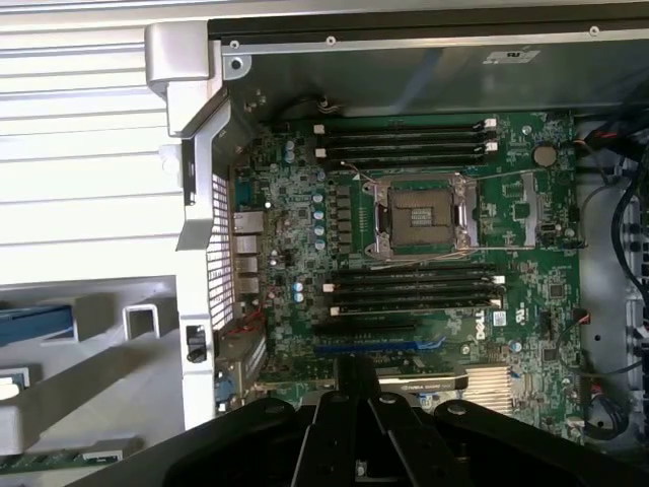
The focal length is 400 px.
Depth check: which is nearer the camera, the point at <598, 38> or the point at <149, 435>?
The point at <598, 38>.

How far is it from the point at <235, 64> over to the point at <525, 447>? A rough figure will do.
Approximately 0.21 m.

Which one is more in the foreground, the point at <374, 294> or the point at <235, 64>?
The point at <235, 64>.

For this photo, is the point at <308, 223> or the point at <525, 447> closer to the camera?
The point at <525, 447>.

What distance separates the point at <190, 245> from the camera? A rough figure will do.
Approximately 0.21 m.

